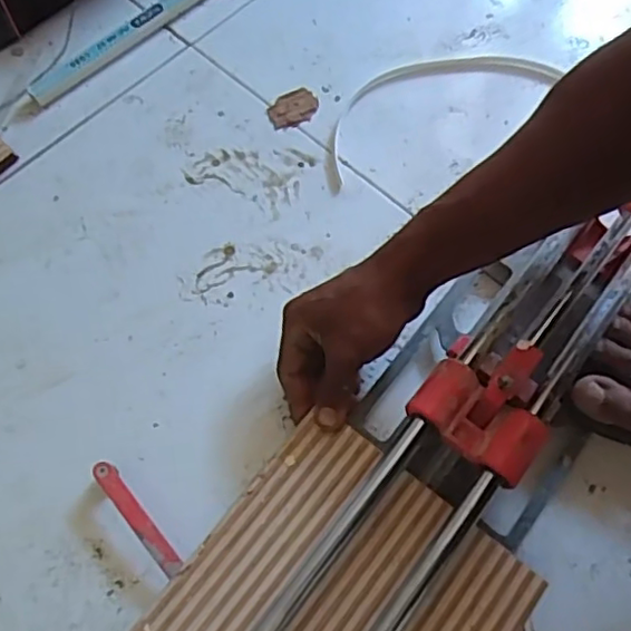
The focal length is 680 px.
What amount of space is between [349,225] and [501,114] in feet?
0.643

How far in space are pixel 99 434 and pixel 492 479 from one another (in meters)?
0.297

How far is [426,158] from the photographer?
2.143ft

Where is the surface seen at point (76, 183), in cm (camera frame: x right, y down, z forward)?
(-22.6, -12.5, 63.0)

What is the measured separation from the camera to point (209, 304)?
582 mm

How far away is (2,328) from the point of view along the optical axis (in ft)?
1.850

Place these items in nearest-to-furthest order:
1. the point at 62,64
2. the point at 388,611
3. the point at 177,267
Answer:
the point at 388,611 < the point at 177,267 < the point at 62,64

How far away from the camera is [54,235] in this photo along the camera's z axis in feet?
1.989

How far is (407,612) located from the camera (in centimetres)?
46.3

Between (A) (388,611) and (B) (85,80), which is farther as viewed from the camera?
(B) (85,80)

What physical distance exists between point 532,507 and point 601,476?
0.218ft

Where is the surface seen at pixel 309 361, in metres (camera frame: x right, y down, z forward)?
(-0.006, 0.035, 0.524)

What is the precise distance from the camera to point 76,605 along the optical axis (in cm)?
48.5

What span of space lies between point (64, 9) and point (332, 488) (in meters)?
0.577

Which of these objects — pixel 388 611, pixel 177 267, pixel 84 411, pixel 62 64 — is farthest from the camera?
pixel 62 64

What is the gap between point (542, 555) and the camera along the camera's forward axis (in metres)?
0.507

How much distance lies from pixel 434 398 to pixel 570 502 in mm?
158

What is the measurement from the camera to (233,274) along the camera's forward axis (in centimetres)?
59.3

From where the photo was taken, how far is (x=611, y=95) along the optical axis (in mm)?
423

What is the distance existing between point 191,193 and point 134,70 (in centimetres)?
16.2

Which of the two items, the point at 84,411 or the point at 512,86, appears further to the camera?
the point at 512,86

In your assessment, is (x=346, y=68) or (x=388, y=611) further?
(x=346, y=68)

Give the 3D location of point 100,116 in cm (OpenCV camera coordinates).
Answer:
(-21.1, -19.5, 65.5)
